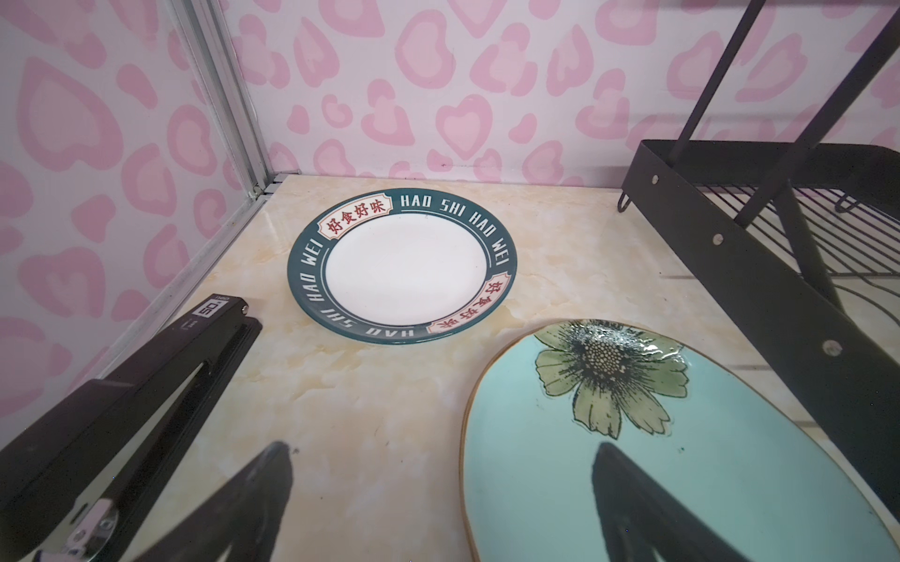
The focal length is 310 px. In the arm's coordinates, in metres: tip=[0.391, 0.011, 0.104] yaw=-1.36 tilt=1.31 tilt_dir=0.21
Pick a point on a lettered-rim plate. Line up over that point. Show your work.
Lettered-rim plate: at (404, 266)
Spot straight below the gripper: (430, 542)
Gap right in the picture ≈ -0.029 m
Gap up in the picture ≈ 0.196 m
Picture right, in the arm's axes = (cos(yaw), sin(yaw)) = (cos(-1.36), sin(-1.36)) = (0.209, -0.978)
Picture up, in the arm's axes = (-sin(yaw), cos(yaw)) = (0.978, 0.209)
Move = gap right × picture right + gap up × picture up = -0.029 × (0.209, -0.978) + 0.196 × (0.978, 0.209) = (0.186, 0.069) m
New position = tip + move = (0.391, 0.011) + (0.186, 0.069) = (0.577, 0.080) m
Distance to move = √(0.186² + 0.069²) = 0.198 m
Lined up to begin with (within 0.02 m)? 0.198 ≥ 0.02, so no
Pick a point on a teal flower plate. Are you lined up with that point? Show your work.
Teal flower plate: at (682, 462)
Spot straight below the gripper: (430, 542)
Gap right in the picture ≈ 0.146 m
Gap up in the picture ≈ 0.033 m
Picture right, in the arm's axes = (cos(yaw), sin(yaw)) = (cos(-1.36), sin(-1.36)) = (0.209, -0.978)
Picture up, in the arm's axes = (-sin(yaw), cos(yaw)) = (0.978, 0.209)
Move = gap right × picture right + gap up × picture up = 0.146 × (0.209, -0.978) + 0.033 × (0.978, 0.209) = (0.063, -0.136) m
New position = tip + move = (0.391, 0.011) + (0.063, -0.136) = (0.454, -0.125) m
Distance to move = √(0.063² + (-0.136)²) = 0.150 m
Lined up (within 0.02 m)? 0.150 ≥ 0.02, so no
